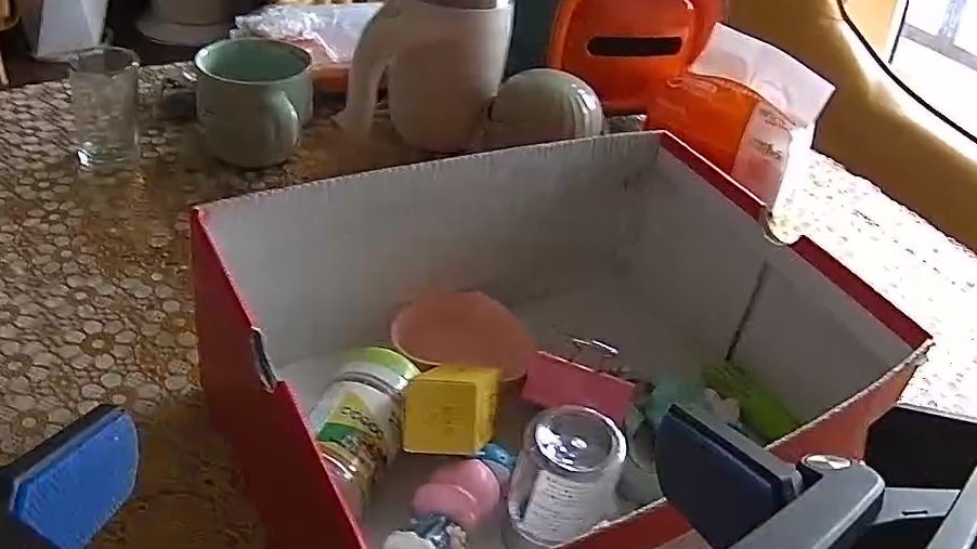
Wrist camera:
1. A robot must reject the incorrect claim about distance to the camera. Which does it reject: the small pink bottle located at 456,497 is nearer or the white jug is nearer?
the white jug is nearer
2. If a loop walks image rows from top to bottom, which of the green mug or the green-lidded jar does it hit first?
the green mug
